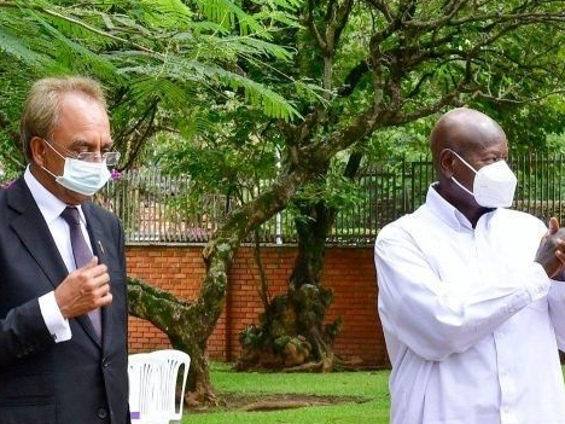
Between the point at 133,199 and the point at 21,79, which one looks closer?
the point at 21,79

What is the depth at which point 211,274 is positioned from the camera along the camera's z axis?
680 inches

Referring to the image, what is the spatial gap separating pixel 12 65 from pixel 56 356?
8.16 ft

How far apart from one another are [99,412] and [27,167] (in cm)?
77

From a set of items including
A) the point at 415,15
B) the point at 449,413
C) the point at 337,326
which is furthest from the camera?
the point at 337,326

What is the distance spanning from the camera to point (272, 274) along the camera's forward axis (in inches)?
995

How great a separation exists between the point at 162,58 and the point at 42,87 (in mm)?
2176

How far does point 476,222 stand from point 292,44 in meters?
14.5

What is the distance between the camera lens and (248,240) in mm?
25164

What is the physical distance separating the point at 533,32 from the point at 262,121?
394 centimetres

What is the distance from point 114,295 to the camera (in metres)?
4.27

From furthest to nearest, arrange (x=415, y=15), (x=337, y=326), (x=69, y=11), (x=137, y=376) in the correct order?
(x=337, y=326), (x=415, y=15), (x=137, y=376), (x=69, y=11)

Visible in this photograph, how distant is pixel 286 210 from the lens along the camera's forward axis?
76.9 feet

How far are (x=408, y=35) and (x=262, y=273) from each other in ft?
23.9

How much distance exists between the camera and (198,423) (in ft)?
51.6

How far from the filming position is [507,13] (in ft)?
58.4

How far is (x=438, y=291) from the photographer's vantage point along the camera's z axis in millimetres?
3993

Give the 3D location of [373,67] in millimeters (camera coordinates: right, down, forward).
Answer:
(1106, -1756, 17680)

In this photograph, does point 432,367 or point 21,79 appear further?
point 21,79

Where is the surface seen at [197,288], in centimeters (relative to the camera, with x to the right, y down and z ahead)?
(-148, 133, 2543)

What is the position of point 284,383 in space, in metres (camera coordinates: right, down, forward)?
(0.03, 2.48, 20.99)

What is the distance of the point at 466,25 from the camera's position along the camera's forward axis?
18.4 meters

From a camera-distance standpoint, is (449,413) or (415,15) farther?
(415,15)
